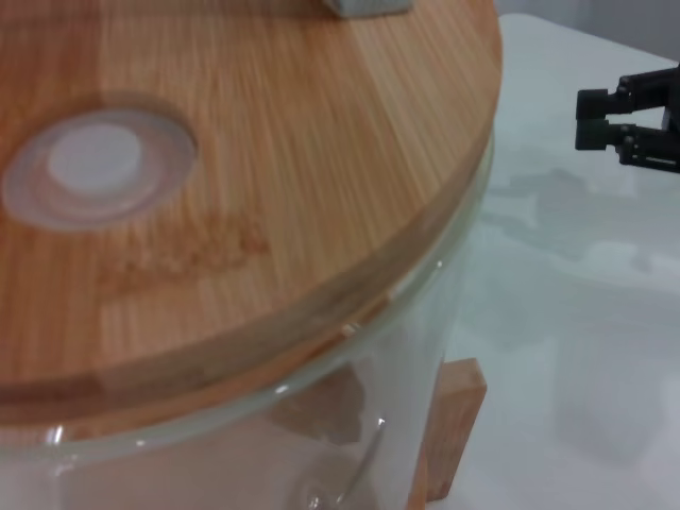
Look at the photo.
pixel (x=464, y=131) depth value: 99 mm
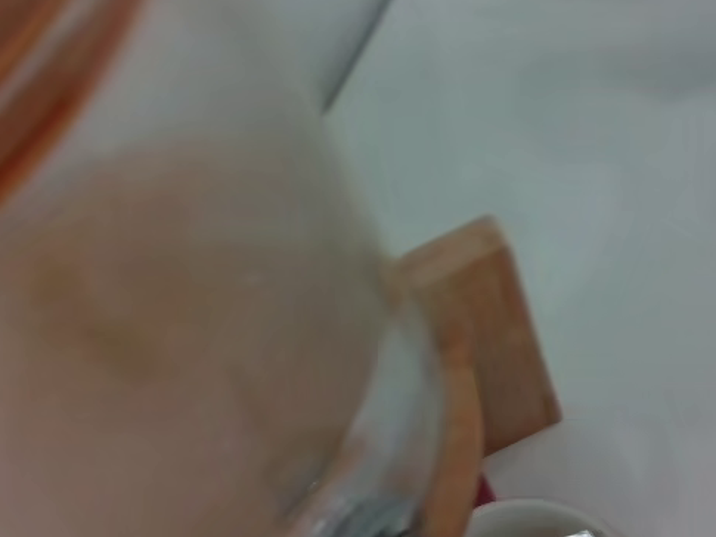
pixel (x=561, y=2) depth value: 477 mm
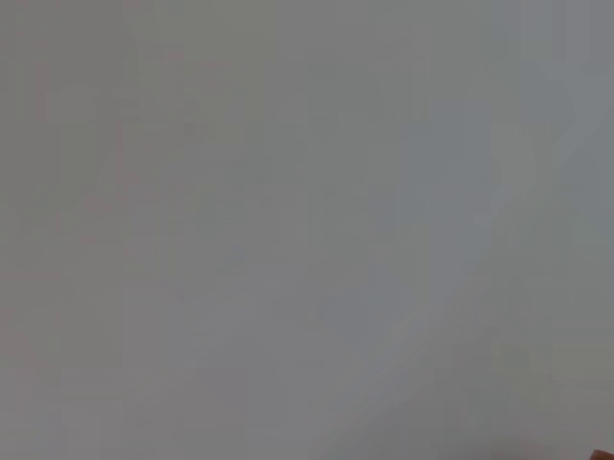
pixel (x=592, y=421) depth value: 539 mm
